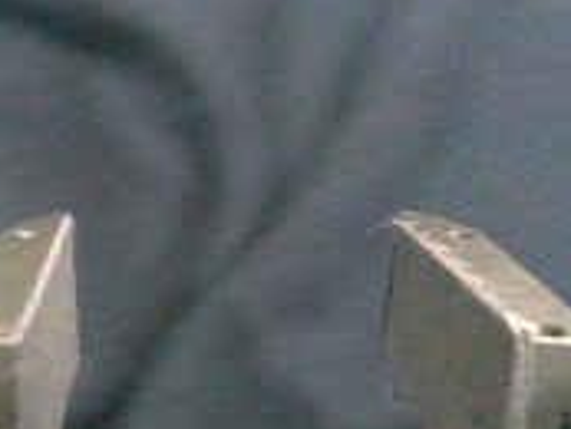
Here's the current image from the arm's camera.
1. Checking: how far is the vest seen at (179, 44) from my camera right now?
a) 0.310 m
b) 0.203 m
b) 0.203 m
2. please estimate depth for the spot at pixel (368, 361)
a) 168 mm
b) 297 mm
a) 168 mm
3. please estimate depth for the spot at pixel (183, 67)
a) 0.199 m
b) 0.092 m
a) 0.199 m
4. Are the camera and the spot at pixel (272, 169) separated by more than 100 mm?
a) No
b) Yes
b) Yes
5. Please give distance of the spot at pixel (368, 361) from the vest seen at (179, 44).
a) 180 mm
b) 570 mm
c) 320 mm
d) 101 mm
d) 101 mm
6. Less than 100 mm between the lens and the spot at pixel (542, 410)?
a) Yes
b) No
a) Yes
